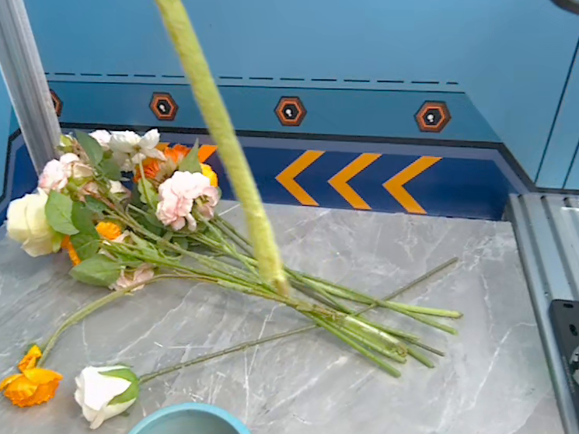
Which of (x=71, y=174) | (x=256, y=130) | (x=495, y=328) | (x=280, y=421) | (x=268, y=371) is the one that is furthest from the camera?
(x=256, y=130)

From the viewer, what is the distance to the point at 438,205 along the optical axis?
820 mm

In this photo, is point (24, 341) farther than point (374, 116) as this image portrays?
No

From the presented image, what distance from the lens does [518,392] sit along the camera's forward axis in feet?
1.71

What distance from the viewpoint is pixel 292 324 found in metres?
0.59

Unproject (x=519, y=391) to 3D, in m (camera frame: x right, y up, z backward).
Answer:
(0.223, -0.163, -0.522)

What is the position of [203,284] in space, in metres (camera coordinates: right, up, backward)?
(-0.111, -0.081, -0.644)

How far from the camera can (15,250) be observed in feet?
2.30

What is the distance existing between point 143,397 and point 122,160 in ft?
1.09

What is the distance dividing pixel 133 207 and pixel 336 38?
1.117ft

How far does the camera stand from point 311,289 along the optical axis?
0.63m

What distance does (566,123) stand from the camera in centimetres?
73.0

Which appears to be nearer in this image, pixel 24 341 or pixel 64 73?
pixel 24 341

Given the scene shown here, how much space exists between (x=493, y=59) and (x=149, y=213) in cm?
47.4

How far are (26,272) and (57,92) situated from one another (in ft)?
0.98

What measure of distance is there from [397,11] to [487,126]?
193mm

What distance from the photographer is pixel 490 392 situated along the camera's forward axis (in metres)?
0.52

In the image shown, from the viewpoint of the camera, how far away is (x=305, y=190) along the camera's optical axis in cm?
84.5

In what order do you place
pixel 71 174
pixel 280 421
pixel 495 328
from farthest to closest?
pixel 71 174
pixel 495 328
pixel 280 421

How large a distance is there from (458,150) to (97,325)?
21.08 inches

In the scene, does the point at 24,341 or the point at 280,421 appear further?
the point at 24,341

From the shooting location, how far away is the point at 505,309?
0.61 meters

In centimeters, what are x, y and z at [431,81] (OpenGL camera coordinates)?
(18.3, 16.3, -72.7)
